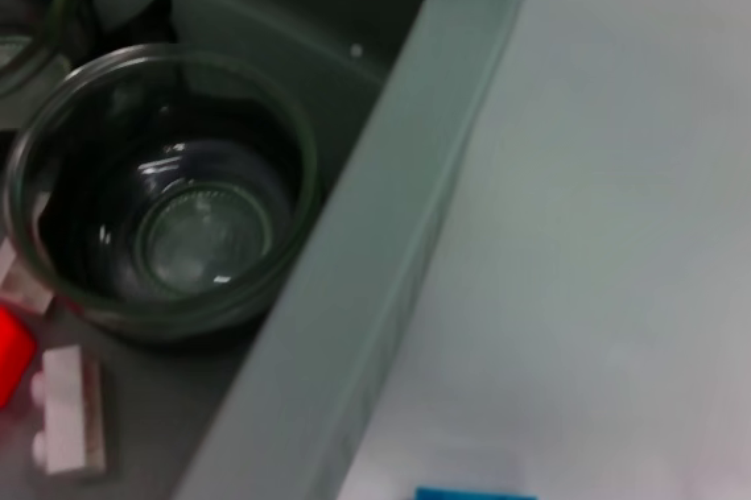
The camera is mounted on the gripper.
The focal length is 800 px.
> Before I go further, how long is the pale pink brick in inches? Reply in plain English.
Approximately 1.3in.
> What is the depth value of the pale pink brick in inches? Reply in plain English.
It's 8.1in away.
> Do you know how wide the pale pink brick is in inches? Reply in plain English.
It measures about 0.6in.
